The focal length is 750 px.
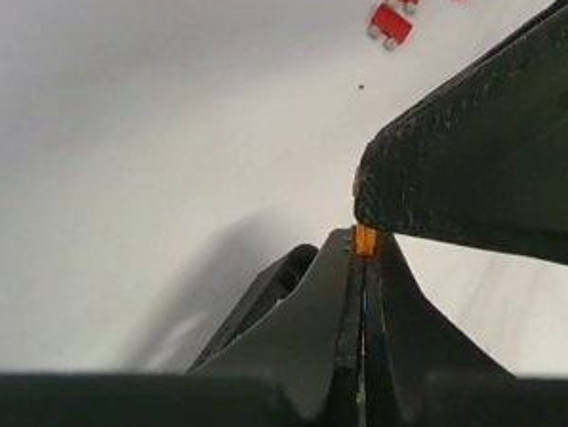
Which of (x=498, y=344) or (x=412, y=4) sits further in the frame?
(x=412, y=4)

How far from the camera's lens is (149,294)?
10.33 inches

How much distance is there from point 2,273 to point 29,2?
3.97 inches

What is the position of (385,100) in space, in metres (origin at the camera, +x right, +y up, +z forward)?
(0.046, 0.051, 0.330)

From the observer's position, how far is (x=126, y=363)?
252 millimetres

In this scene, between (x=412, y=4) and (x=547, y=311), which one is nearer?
(x=547, y=311)

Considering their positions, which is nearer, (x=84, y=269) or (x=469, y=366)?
(x=469, y=366)

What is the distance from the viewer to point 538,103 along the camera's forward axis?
0.344ft

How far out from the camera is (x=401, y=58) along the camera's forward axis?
0.34 m

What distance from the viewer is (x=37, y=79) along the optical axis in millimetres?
270

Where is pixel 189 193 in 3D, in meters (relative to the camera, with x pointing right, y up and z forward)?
(-0.034, 0.008, 0.279)

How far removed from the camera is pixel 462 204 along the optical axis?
0.363 feet

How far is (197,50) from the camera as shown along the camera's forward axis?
30.0 centimetres

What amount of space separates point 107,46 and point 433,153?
20.3 cm

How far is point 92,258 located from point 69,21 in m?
0.09

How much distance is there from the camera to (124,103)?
0.920 feet

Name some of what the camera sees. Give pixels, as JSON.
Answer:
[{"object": "orange fuse", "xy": [366, 243]}]
